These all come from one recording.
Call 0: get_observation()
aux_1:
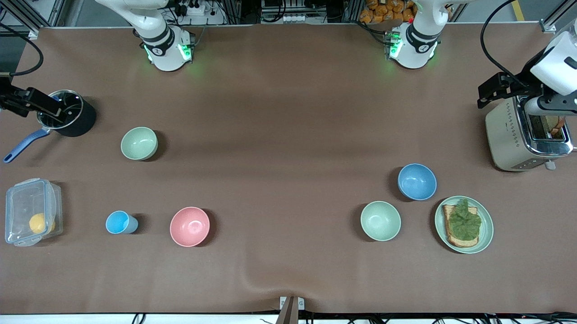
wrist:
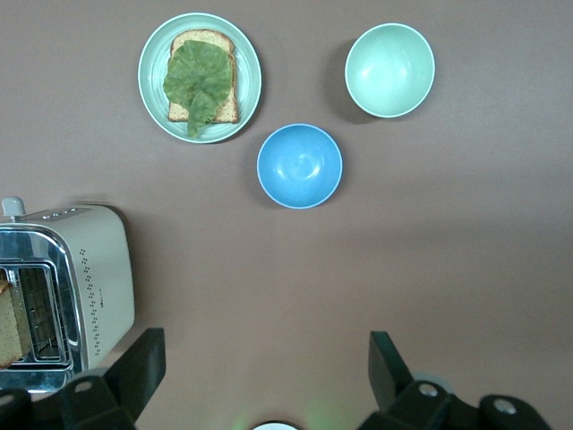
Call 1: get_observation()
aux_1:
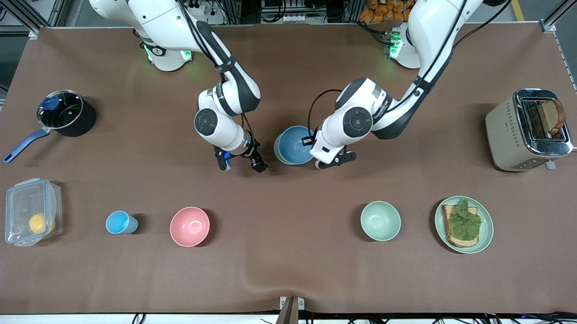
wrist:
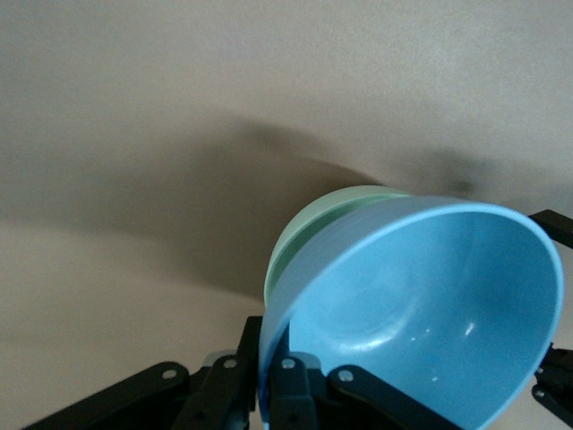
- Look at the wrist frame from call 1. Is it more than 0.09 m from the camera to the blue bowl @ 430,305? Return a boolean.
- True
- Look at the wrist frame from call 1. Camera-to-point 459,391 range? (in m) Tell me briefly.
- 0.180 m, roughly.
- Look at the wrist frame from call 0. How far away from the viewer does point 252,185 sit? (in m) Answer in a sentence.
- Its depth is about 0.614 m.
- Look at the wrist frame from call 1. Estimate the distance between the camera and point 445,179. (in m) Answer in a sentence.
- The depth is 0.256 m.
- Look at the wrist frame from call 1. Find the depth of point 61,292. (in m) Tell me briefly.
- 0.265 m, roughly.
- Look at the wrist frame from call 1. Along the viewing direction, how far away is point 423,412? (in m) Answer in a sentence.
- It's 0.094 m away.
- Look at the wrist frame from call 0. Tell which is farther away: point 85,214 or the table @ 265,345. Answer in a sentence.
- The more distant is the table @ 265,345.
